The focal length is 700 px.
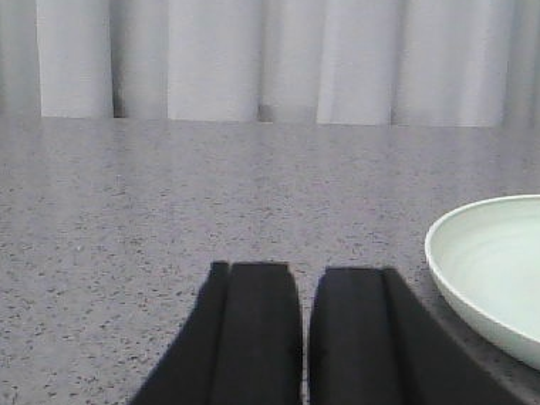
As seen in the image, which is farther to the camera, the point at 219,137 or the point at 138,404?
the point at 219,137

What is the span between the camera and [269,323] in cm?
9.7

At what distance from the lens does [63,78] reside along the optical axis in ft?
2.372

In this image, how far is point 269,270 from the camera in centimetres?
11.1

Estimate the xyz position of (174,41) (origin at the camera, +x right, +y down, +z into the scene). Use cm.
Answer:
(-9.8, -16.5, 71.3)

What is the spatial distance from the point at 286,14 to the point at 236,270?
2.071 feet

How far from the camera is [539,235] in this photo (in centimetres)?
42.1

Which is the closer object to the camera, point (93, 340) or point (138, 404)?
point (138, 404)

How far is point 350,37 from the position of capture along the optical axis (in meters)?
0.689

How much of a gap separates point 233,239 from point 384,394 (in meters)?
0.351

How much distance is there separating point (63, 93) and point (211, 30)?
0.167 metres

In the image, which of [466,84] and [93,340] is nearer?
[93,340]

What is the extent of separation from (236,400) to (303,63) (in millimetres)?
664

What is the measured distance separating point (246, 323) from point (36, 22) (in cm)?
67.8

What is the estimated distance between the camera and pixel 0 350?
0.320m

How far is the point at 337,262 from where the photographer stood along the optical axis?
406mm

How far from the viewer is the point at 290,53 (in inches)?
28.44

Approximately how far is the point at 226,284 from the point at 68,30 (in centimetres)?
65.4

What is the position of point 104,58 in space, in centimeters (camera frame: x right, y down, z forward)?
(-17.0, -14.8, 72.1)

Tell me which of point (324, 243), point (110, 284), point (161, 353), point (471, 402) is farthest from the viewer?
point (324, 243)

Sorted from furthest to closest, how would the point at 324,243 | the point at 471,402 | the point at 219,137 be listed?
the point at 219,137, the point at 324,243, the point at 471,402

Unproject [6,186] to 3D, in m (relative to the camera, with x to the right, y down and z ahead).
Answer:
(-0.194, -0.012, 0.530)

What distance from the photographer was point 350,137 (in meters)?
0.669
